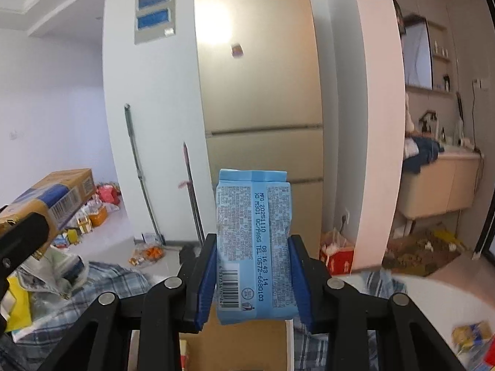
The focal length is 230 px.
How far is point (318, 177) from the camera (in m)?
1.012
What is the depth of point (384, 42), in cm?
83.0
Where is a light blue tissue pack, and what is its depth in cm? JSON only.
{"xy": [253, 242], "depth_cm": 10.7}
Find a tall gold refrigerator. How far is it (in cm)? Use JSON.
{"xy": [259, 94], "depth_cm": 90.5}
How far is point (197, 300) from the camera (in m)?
0.071
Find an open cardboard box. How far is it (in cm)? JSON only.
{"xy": [240, 359], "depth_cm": 26.4}
